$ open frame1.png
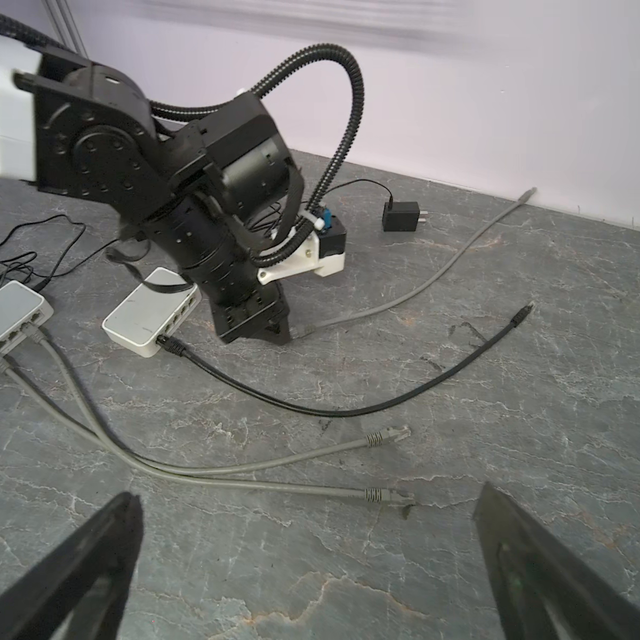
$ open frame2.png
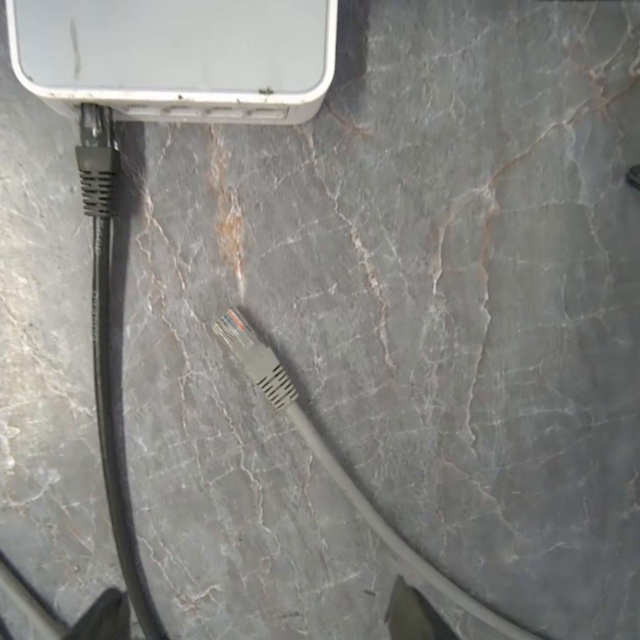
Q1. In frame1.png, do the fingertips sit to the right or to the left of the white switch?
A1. right

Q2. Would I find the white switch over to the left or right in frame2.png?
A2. left

